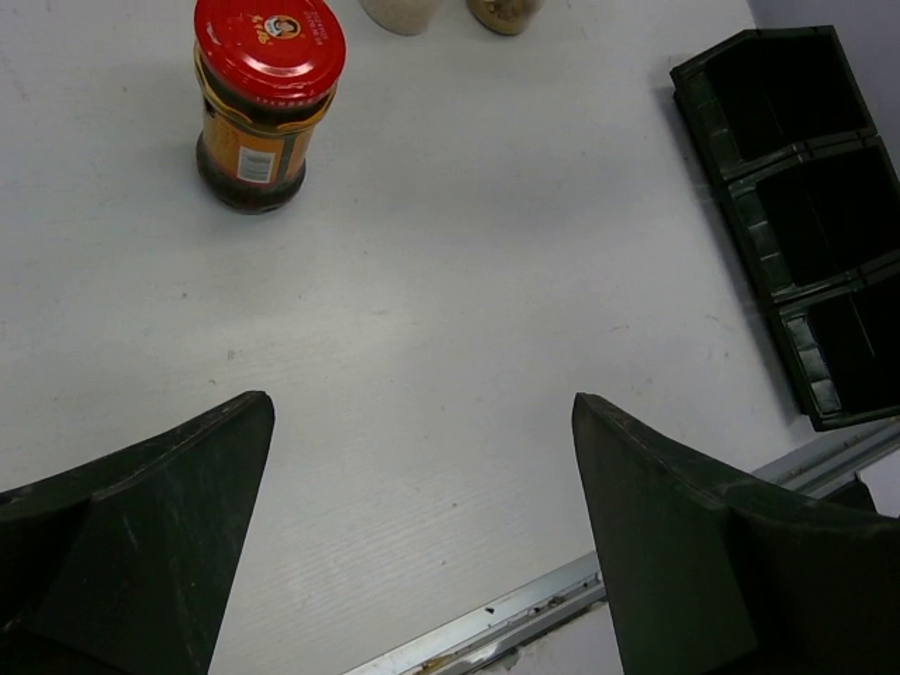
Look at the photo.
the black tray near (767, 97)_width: 12.0 cm
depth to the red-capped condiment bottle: 24.0 cm
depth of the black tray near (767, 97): 59.8 cm
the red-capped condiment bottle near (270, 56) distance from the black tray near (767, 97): 57.9 cm
